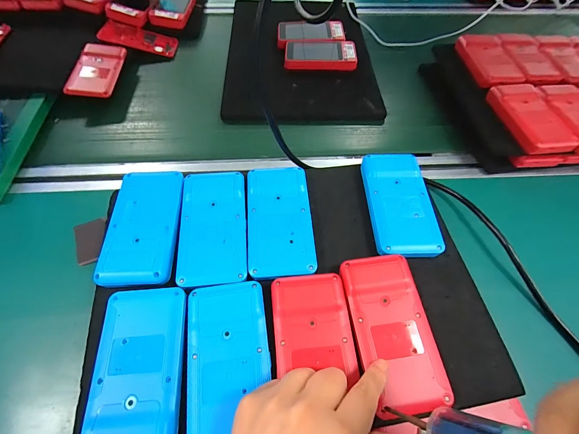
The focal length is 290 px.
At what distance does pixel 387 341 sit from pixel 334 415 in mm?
85

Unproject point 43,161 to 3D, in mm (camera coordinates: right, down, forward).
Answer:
(-331, -74, 387)

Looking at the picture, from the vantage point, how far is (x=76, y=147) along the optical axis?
40.1 centimetres

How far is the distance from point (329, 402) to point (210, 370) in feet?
0.314

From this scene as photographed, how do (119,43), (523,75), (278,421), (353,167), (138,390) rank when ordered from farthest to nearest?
(119,43) > (523,75) > (353,167) > (138,390) > (278,421)

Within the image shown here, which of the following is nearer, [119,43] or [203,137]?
[203,137]

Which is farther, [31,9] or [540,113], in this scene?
[31,9]

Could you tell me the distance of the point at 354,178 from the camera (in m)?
0.330

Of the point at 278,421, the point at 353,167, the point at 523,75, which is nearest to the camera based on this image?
the point at 278,421

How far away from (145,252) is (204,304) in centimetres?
7.7

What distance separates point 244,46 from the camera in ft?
1.715

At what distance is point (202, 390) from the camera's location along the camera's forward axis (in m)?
0.212

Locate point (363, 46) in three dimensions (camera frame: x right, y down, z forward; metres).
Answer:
(0.137, -0.313, 0.530)

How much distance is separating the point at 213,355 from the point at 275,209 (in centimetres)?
13.9

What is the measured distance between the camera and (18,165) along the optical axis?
14.66 inches

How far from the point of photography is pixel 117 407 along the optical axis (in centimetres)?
20.4

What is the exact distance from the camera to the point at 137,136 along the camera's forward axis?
41.8cm

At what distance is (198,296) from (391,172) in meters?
0.231

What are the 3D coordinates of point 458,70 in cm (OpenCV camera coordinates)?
(26.9, -23.4, 45.9)

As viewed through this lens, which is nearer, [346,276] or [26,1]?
[346,276]

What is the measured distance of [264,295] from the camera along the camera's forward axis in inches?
10.02

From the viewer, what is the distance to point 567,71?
17.38 inches

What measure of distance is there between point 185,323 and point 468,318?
0.248 m
